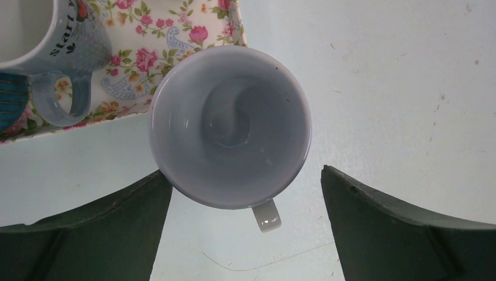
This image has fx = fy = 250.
> which way from the jaws is the tray @ [161, 30] in the image, right or left?
Left
> is the mug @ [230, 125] right of the gripper? Answer yes or no.
No
> can you tell me if the mug is down or up from the tray @ [161, 30] in the picture?
Down
